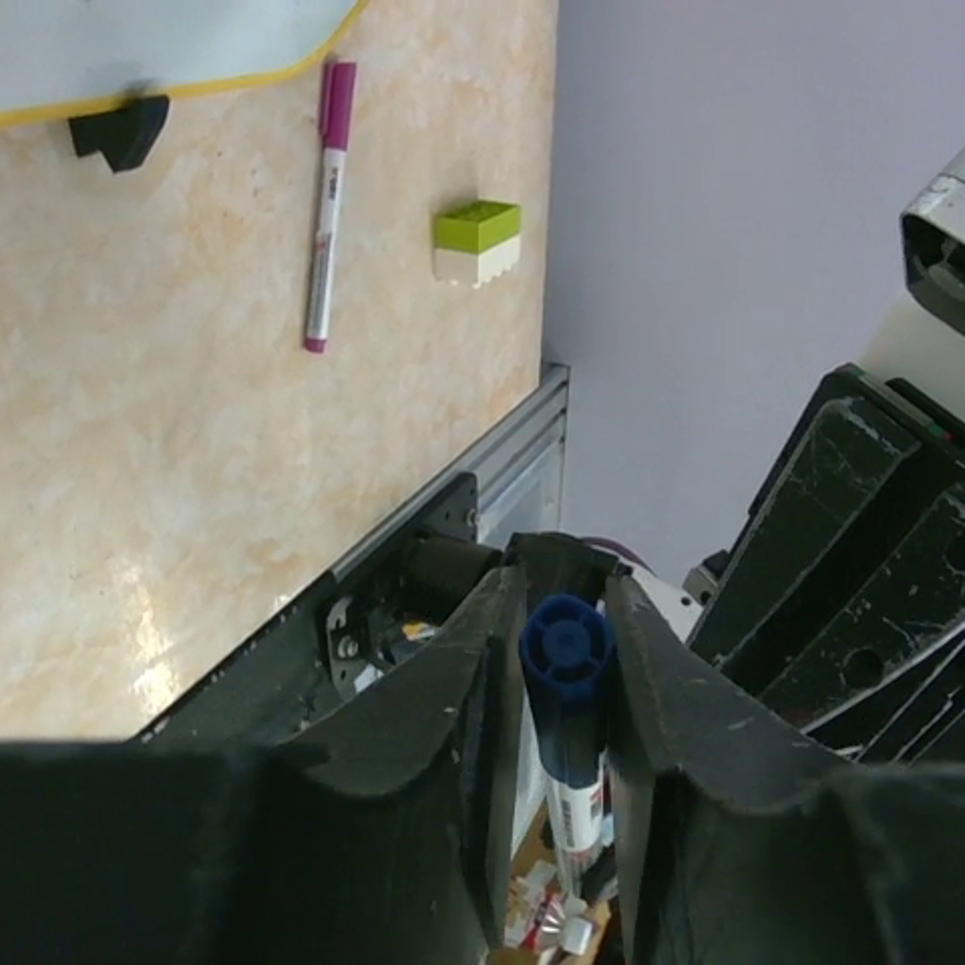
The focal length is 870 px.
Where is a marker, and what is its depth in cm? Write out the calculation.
Location: (338, 159)
Edges: (311, 350), (340, 62)
Size in the image = sqrt((340 - 311)^2 + (350 - 62)^2) = 289 px
Physical size ≈ 13.9 cm
Distance from the camera = focal length * physical size / size in the image = 870 * 13.9 / 289 = 41.8 cm
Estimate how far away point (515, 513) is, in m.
0.797
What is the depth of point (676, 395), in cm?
82.4
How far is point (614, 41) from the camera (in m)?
0.707
